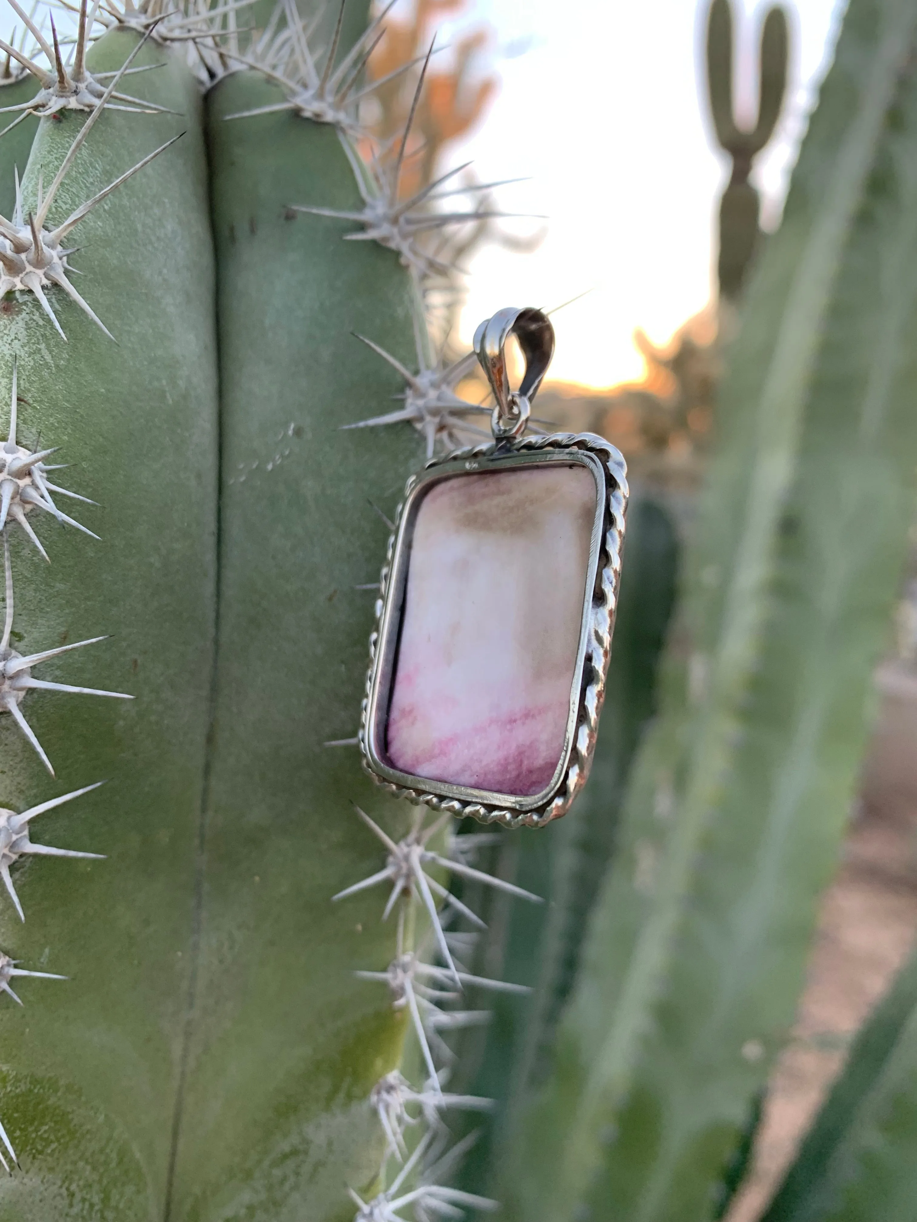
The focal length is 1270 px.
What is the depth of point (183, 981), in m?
0.135
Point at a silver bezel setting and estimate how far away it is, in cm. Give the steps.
Pixel: (587, 649)
Endpoints: (462, 814), (554, 433)
Size in the image = sqrt((554 - 462)^2 + (814 - 433)^2) = 392 px
Real size ≈ 3.8 cm
Depth = focal length * real size / size in the image = 1270 * 3.8 / 392 = 12.3 cm
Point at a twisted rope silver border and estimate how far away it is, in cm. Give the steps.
Pixel: (591, 656)
Endpoints: (484, 821), (583, 433)
Size in the image = sqrt((583 - 484)^2 + (821 - 433)^2) = 400 px
Real size ≈ 3.8 cm
Depth = focal length * real size / size in the image = 1270 * 3.8 / 400 = 12.1 cm
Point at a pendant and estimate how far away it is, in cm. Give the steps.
Pixel: (499, 609)
Endpoints: (466, 814), (543, 315)
Size in the image = sqrt((543 - 466)^2 + (814 - 315)^2) = 505 px
Real size ≈ 5.1 cm
Depth = focal length * real size / size in the image = 1270 * 5.1 / 505 = 12.8 cm
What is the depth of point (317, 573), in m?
0.138
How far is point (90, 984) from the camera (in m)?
0.128
